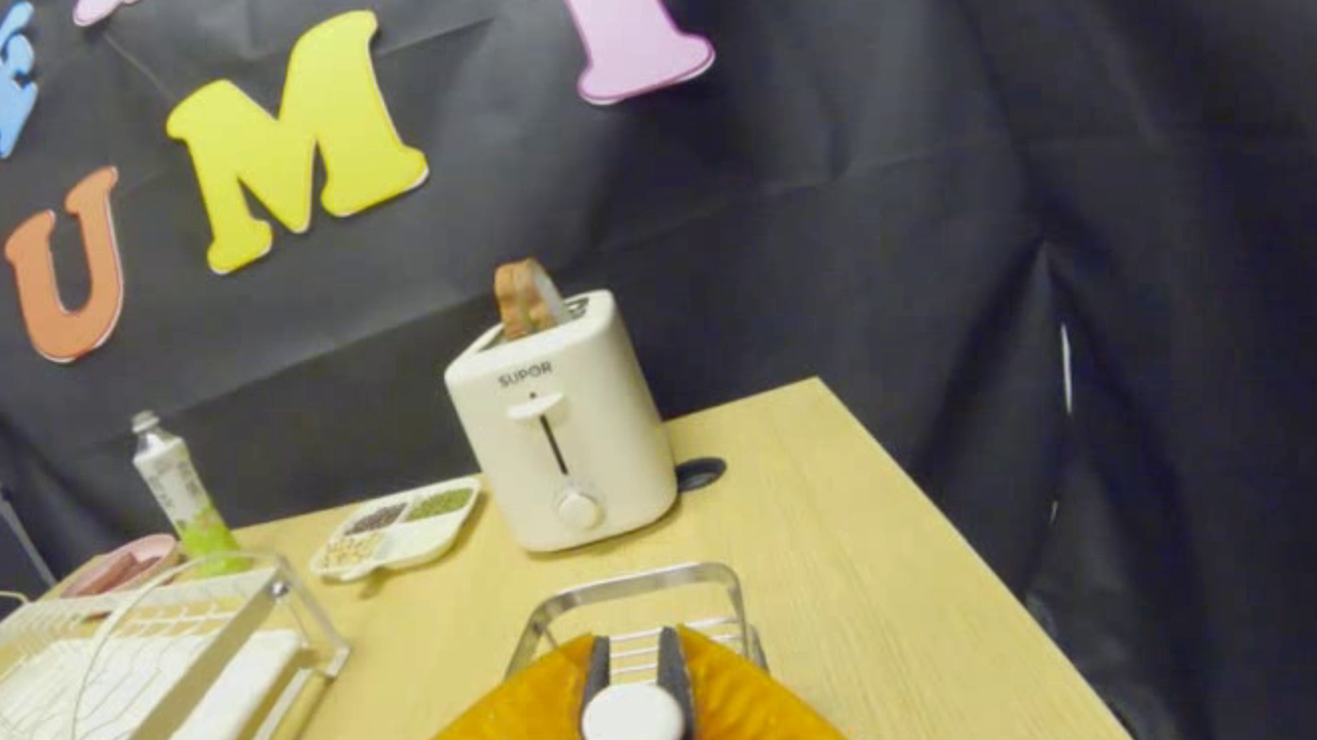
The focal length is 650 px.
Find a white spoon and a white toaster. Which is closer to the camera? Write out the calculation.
White spoon: pixel (632, 724), depth ≈ 9.2 cm
White toaster: pixel (559, 431), depth ≈ 39.0 cm
Compare the depths: 9.2 < 39.0
Closer to the camera: white spoon
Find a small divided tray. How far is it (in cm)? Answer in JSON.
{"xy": [397, 527], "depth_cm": 53.0}
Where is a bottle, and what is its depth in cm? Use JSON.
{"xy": [171, 475], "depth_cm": 51.6}
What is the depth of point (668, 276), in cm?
71.2
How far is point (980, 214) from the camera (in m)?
0.671
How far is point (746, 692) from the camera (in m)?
0.109
